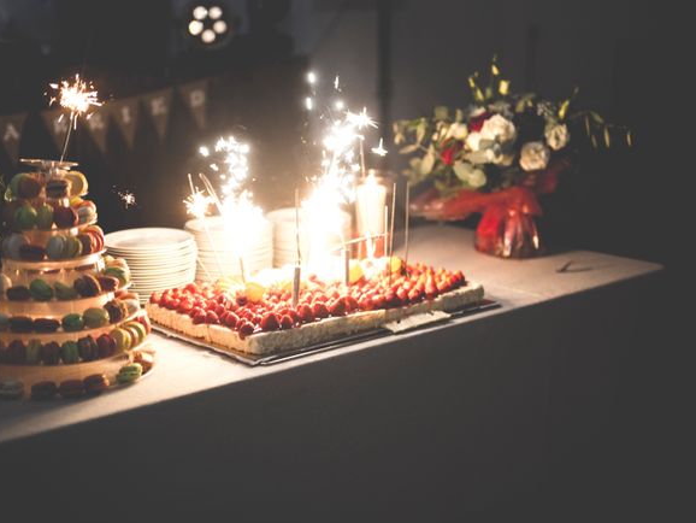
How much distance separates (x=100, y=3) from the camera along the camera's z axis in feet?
12.4

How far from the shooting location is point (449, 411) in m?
1.99

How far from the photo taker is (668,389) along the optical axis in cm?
260

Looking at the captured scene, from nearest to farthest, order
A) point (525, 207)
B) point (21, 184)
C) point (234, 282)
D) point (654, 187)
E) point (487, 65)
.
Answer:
1. point (21, 184)
2. point (234, 282)
3. point (525, 207)
4. point (654, 187)
5. point (487, 65)

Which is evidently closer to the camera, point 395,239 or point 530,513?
point 530,513

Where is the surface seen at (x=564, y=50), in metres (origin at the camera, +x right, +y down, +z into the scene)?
(1.25, -1.22, 4.77)

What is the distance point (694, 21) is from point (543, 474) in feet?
9.17

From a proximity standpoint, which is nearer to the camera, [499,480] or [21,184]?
[21,184]

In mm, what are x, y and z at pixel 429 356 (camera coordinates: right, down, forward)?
(188, 219, 1903)

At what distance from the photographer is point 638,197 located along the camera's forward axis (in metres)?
4.14

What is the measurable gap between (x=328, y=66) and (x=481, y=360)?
3768mm

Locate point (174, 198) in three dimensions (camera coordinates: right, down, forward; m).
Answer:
(-0.58, -0.21, 2.72)

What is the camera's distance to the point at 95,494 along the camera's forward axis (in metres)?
1.40

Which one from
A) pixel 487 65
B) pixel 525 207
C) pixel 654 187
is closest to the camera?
pixel 525 207

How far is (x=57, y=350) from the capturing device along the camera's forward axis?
4.96 feet

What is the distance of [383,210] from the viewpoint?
2417 millimetres

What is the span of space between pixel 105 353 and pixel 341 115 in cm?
88

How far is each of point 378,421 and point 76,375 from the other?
0.66 metres

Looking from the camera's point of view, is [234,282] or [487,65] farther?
[487,65]

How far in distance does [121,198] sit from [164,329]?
2.23 ft

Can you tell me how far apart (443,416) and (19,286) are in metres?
1.01

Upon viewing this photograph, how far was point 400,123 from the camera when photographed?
2679mm

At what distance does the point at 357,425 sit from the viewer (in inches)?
70.3
